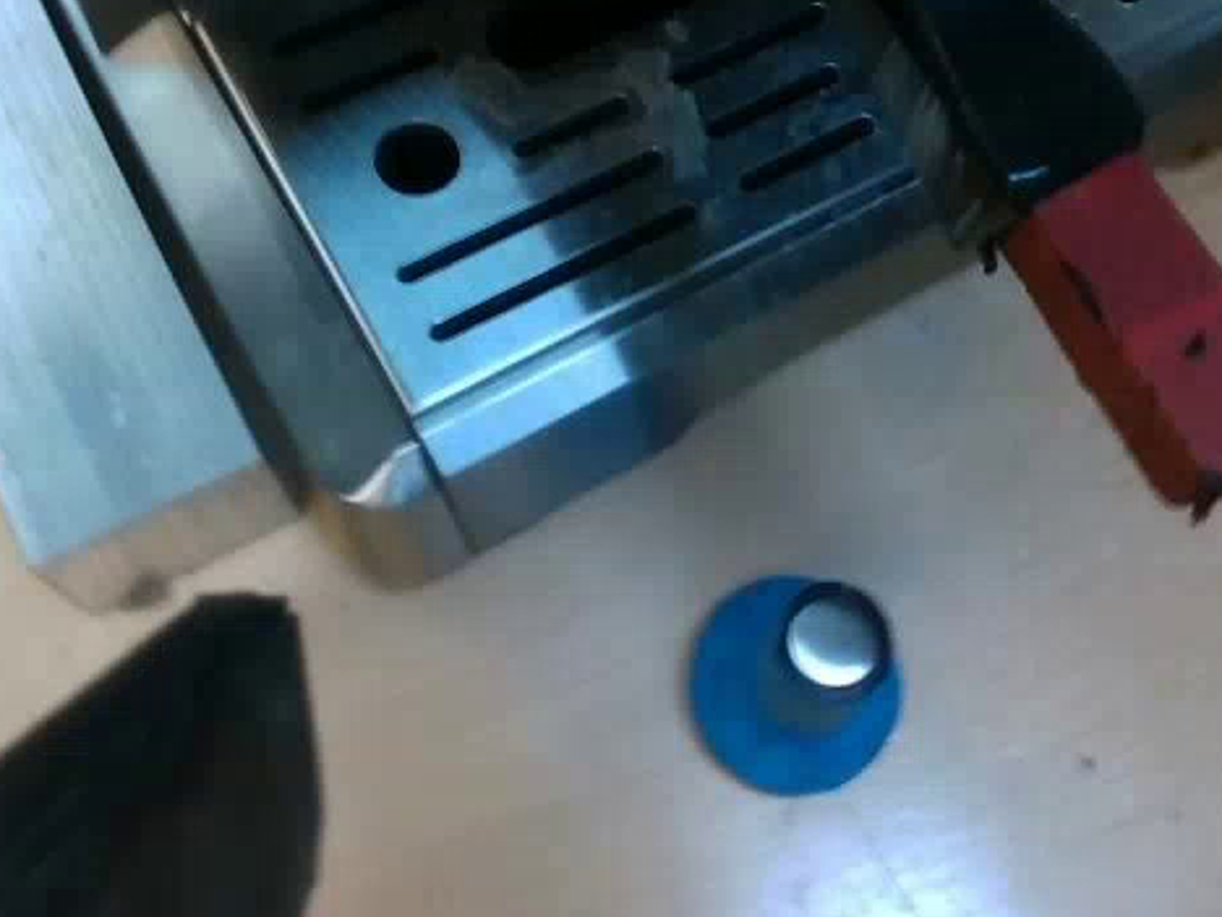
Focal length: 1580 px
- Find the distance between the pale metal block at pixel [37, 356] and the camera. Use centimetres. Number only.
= 34.1
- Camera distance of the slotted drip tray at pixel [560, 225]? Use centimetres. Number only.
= 35.8
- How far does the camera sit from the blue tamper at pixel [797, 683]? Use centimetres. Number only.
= 31.6
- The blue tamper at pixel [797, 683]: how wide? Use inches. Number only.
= 2.0
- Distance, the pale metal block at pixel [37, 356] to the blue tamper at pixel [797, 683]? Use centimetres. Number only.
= 17.6
